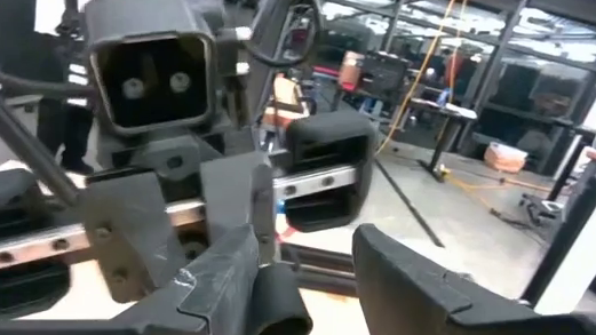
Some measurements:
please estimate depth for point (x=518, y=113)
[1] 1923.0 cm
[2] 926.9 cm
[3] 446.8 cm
[3] 446.8 cm

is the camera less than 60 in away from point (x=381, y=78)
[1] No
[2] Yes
[1] No

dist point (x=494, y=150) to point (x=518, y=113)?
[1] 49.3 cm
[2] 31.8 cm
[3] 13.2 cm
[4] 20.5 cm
[1] 49.3 cm

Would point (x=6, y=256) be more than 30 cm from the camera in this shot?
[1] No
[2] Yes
[1] No

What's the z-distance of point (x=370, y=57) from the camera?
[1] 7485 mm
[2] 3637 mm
[2] 3637 mm

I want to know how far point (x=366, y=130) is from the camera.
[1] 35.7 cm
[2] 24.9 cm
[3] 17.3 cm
[3] 17.3 cm

